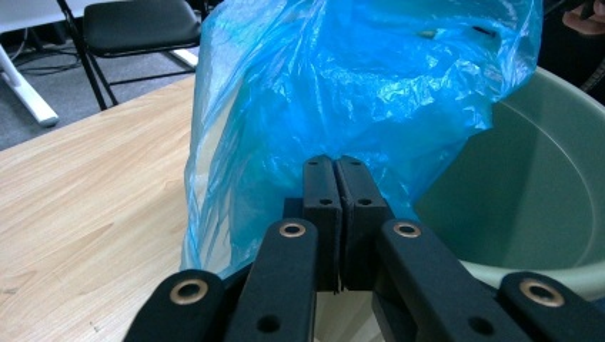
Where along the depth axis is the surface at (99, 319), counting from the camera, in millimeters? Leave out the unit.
263

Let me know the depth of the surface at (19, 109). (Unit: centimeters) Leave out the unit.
138.7

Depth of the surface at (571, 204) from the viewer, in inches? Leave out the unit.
7.4

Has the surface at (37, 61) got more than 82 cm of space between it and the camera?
yes

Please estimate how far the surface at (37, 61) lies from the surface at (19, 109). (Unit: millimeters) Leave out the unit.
420

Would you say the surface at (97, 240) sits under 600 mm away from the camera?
yes

